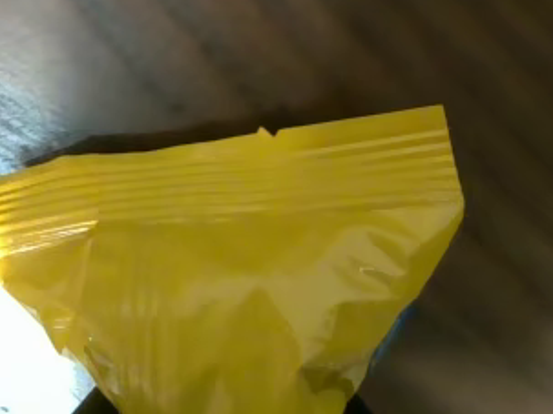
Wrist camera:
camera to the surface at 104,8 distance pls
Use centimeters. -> around 8.3 centimeters
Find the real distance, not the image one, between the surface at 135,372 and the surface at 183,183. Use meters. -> around 0.026 meters
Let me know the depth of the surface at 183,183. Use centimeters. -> around 8.3 centimeters
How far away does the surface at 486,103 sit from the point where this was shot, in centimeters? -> around 9.5 centimeters
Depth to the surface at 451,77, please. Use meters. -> around 0.093 meters
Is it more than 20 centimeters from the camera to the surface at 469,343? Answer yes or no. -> no
